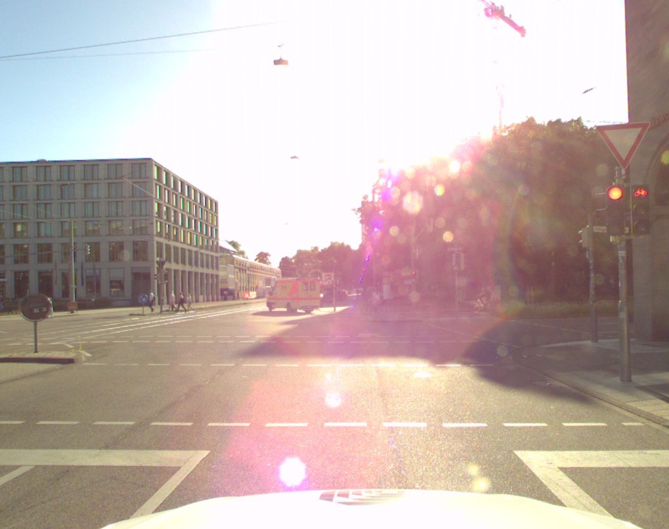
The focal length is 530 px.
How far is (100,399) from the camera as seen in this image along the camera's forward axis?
7827 millimetres

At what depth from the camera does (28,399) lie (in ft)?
26.0

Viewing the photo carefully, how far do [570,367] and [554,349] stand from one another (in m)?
2.88

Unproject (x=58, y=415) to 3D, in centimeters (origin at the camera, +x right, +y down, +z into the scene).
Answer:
(-350, 191, 680)

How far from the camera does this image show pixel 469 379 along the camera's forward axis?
9.20m

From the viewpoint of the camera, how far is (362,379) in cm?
933

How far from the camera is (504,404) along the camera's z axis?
7.15m

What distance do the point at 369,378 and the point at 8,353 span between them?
35.4 ft

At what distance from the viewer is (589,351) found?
11.8 m

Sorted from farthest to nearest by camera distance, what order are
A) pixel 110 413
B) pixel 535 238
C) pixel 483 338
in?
pixel 535 238
pixel 483 338
pixel 110 413

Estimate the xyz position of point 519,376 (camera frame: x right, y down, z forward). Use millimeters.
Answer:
(3420, 2037, 9461)

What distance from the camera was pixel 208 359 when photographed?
40.1ft

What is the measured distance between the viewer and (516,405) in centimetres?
710

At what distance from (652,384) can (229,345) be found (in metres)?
11.1

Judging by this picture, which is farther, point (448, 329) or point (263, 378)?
point (448, 329)

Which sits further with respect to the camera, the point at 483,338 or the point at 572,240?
the point at 572,240

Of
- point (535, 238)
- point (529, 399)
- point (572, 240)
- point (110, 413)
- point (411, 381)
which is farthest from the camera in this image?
point (535, 238)

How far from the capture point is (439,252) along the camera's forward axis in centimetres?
4420

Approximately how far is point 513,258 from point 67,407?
1566 inches

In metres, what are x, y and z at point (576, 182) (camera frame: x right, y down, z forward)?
(20.05, -6.62, 42.95)

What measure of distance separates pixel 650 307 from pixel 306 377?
9469 mm

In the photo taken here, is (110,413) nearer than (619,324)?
Yes

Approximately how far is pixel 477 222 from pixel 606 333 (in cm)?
2612
